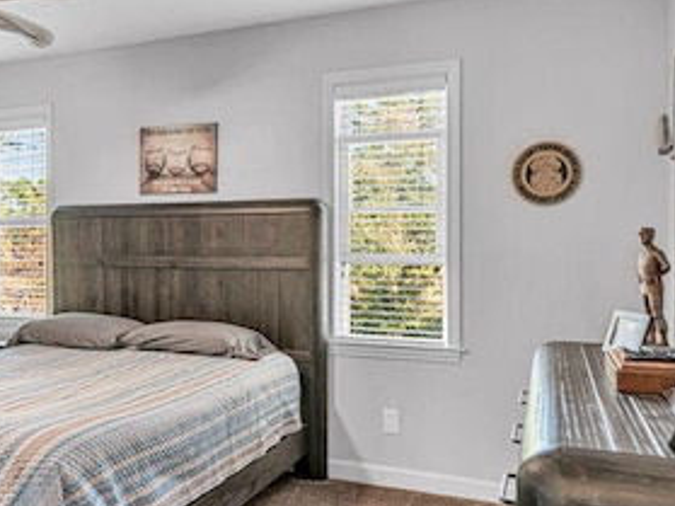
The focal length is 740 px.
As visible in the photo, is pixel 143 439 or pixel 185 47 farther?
pixel 185 47

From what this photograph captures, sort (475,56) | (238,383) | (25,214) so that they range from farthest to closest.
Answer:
(25,214), (475,56), (238,383)

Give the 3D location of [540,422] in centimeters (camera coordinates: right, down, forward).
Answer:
(41, 36, 162)

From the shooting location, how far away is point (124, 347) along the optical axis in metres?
3.96

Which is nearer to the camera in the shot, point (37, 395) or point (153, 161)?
point (37, 395)

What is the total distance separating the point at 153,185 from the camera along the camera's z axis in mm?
4466

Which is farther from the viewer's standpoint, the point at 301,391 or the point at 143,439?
the point at 301,391

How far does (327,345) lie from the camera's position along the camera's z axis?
4164mm

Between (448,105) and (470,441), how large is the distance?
1.73m

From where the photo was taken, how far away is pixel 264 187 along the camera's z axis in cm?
426

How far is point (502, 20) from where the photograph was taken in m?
3.92

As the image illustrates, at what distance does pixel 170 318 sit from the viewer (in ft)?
14.2

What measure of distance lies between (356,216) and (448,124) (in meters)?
0.67

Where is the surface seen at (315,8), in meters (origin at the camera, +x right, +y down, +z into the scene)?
(-0.14, -1.32, 4.07)

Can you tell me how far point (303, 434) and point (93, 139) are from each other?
7.54 feet

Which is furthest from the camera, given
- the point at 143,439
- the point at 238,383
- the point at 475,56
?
the point at 475,56

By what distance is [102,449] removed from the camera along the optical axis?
2158mm

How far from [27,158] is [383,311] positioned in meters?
2.65

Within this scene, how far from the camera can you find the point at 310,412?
407 cm

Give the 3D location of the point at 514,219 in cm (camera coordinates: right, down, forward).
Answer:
(85, -16, 389)

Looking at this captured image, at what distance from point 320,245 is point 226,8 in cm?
138

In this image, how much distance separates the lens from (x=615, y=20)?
3.75 metres

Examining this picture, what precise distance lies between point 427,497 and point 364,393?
62 cm
